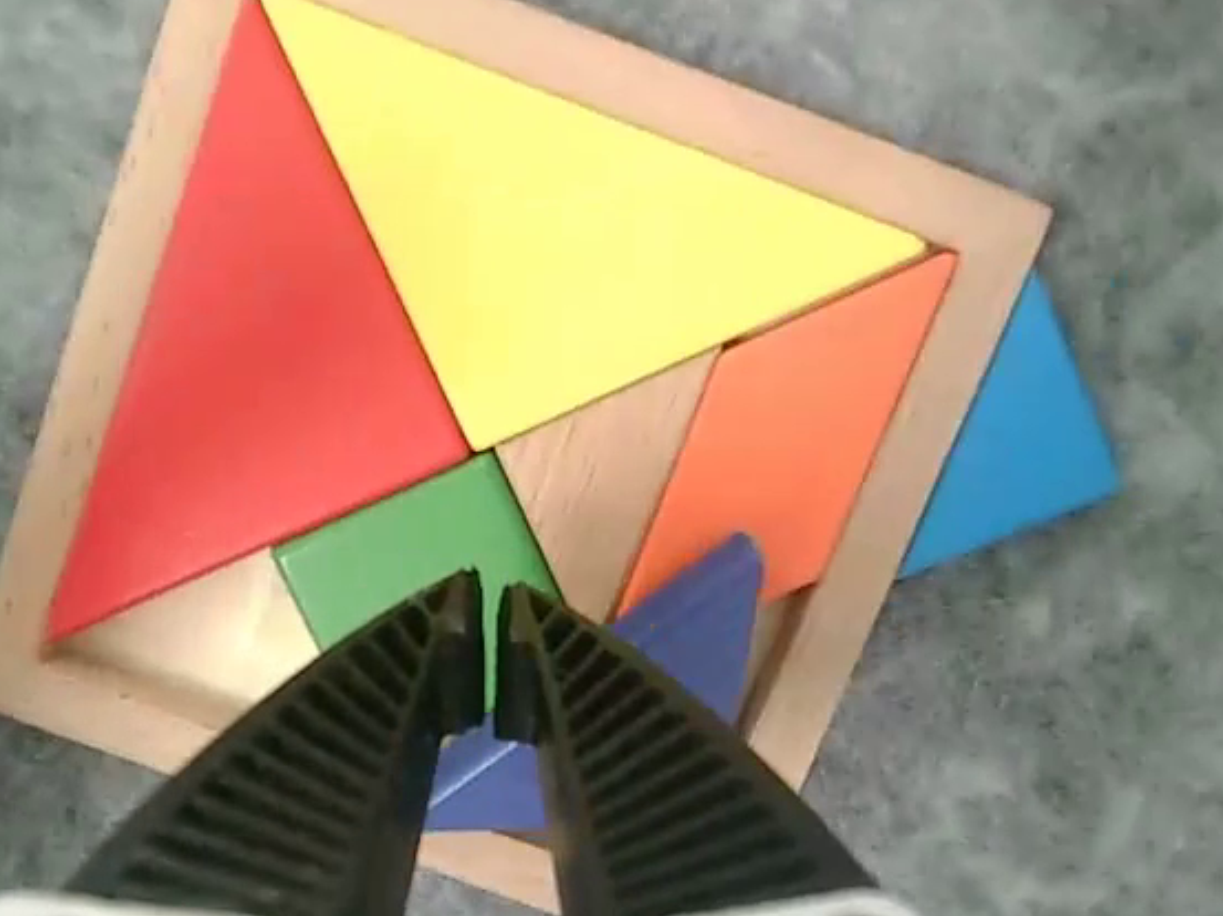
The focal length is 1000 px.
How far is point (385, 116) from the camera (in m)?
0.137
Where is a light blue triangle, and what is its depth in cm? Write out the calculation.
Location: (1009, 450)
Edge pixels: (965, 423), (1115, 488)
Apparent span = sqrt((1115 - 965)^2 + (488 - 423)^2) = 163 px
True span ≈ 2.3 cm
Depth = focal length * true span / apparent span = 1000 * 2.3 / 163 = 14.1 cm
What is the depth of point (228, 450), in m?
0.143
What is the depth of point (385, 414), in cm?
14.1
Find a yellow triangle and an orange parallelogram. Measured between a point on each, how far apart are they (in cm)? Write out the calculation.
Yellow triangle: at (545, 251), depth ≈ 13.8 cm
Orange parallelogram: at (810, 434), depth ≈ 14.0 cm
Difference across the image ≈ 4.5 cm
Depth difference = 14.0 - 13.8 = 0.2 cm
Straight-line distance = sqrt(difference across the image^2 + depth difference^2) = sqrt(4.5^2 + 0.2^2) = 4.5 cm
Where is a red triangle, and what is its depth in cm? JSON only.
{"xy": [257, 379], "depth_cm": 14.2}
